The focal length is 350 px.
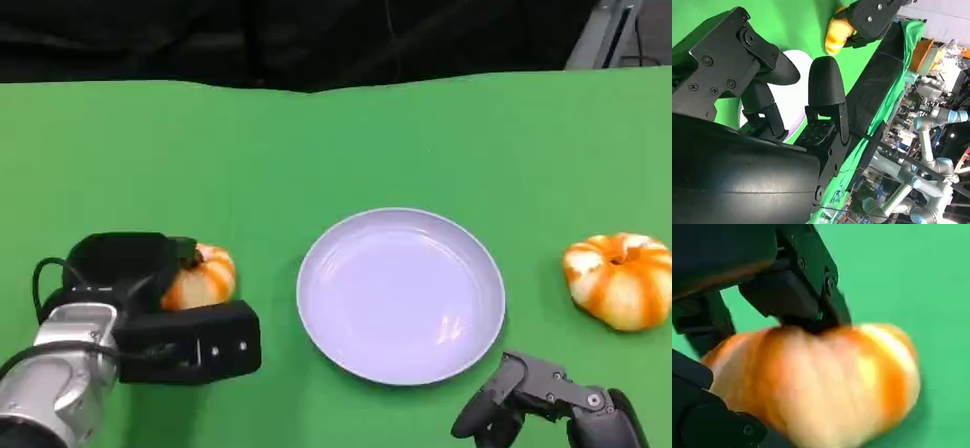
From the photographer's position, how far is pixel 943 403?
0.163m

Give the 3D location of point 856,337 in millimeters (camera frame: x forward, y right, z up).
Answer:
(144, 14, -1)

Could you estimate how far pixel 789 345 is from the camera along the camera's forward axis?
0.128 m

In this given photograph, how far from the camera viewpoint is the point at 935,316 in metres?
0.225

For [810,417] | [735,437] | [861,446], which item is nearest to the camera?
[735,437]

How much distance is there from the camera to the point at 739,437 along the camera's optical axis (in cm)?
10.0

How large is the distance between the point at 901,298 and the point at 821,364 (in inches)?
5.46

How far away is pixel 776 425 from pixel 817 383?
2.1 cm

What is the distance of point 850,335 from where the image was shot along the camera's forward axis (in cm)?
14.3

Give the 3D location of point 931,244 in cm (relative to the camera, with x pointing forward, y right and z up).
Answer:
(31.7, 9.3, 7.7)

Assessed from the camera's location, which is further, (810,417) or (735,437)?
(810,417)

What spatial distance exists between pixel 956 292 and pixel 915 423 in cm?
12.1

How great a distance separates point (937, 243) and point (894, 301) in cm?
9.6

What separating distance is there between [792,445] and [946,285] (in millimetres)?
177

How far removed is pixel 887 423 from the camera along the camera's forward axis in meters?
0.144

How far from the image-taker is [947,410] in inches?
6.26

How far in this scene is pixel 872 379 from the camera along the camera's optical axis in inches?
5.42

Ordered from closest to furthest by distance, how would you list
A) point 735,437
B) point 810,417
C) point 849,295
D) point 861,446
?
point 735,437, point 810,417, point 861,446, point 849,295

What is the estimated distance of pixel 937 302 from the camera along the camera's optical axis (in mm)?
239

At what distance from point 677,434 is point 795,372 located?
1.93 inches

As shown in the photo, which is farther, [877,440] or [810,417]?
[877,440]

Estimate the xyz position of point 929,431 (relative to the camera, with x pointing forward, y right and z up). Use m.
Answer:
(0.151, 0.045, -0.041)
